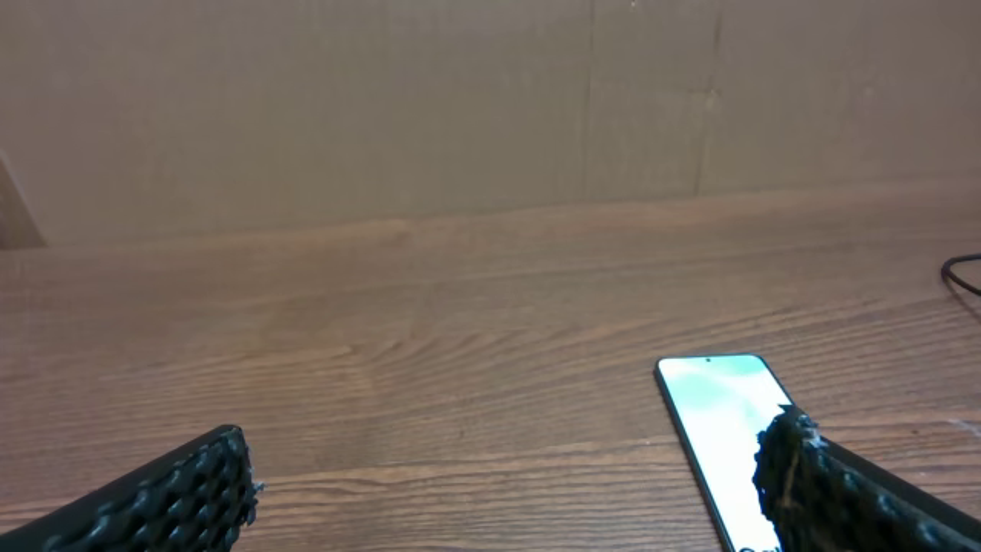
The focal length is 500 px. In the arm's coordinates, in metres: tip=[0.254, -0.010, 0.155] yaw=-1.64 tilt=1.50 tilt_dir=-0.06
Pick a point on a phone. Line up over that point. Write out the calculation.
Phone: pixel (724, 393)
Where the gripper would land: below the picture
Offset right in the picture ≈ 0.144 m
Offset up in the picture ≈ 0.175 m
Picture right, in the arm's axes = (cos(yaw), sin(yaw)) = (cos(-1.64), sin(-1.64)) = (-0.069, -0.998)
Picture up, in the arm's axes = (-sin(yaw), cos(yaw)) = (0.998, -0.069)
Move = offset right × picture right + offset up × picture up = 0.144 × (-0.069, -0.998) + 0.175 × (0.998, -0.069) = (0.165, -0.156) m
New position = tip + move = (0.254, -0.010) + (0.165, -0.156) = (0.419, -0.166) m
Distance to move = √(0.165² + (-0.156)²) = 0.227 m
Lined up already (within 0.02 m)? 0.227 ≥ 0.02, so no
